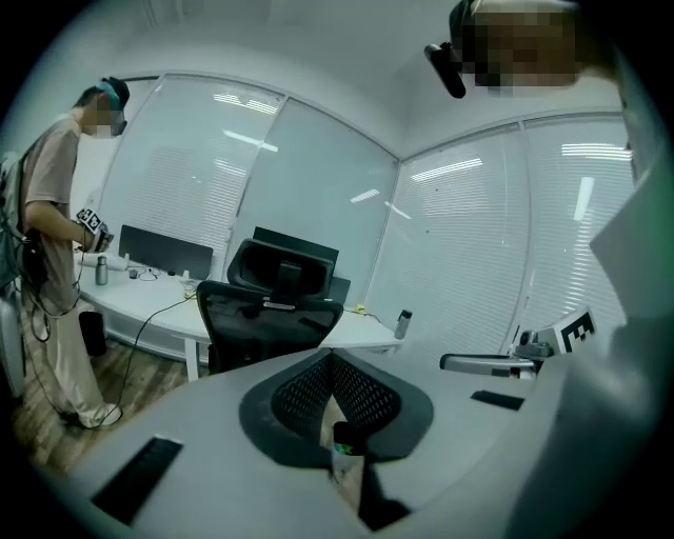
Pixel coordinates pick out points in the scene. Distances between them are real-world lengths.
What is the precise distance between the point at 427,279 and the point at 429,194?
702mm

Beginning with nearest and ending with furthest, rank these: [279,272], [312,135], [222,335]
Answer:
[279,272] < [222,335] < [312,135]

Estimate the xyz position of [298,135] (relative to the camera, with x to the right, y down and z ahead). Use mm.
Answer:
(-297, -1095, 1038)

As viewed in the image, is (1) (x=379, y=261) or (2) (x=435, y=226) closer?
(2) (x=435, y=226)

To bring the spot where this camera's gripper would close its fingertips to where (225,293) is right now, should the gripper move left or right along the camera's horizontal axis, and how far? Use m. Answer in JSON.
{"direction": "left", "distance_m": 0.336}

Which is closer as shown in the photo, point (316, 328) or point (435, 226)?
point (316, 328)

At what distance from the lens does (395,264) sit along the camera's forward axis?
1.305 m

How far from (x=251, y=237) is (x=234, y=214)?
206 mm

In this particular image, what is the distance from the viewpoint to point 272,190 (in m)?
1.054

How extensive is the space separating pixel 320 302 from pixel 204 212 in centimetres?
106.4

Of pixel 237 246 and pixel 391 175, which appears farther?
pixel 391 175

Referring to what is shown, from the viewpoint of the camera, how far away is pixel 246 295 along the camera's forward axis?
435mm

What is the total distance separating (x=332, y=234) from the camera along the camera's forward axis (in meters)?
1.302

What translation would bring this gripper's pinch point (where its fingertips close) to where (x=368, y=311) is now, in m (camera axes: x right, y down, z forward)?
(0.299, 0.330, 1.348)

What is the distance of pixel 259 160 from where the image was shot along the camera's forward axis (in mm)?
972

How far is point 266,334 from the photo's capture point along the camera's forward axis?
22.15 inches

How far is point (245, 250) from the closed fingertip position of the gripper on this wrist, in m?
0.427

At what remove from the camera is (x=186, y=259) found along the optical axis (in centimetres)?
86.9

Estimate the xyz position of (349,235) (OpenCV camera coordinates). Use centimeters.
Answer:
(11.9, -30.9, 136.4)

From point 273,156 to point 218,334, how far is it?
1.216 meters

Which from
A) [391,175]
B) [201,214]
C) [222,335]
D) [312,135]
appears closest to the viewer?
[222,335]

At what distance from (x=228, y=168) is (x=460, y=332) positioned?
6.036ft

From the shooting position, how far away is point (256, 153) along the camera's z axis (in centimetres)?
94.6

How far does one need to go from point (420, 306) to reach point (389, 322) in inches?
12.15

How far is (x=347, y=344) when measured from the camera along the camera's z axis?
78.8 cm

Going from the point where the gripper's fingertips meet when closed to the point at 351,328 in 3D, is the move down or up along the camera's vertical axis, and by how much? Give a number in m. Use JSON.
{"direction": "down", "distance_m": 0.326}

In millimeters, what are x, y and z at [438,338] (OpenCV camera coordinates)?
(640, 423, 843)
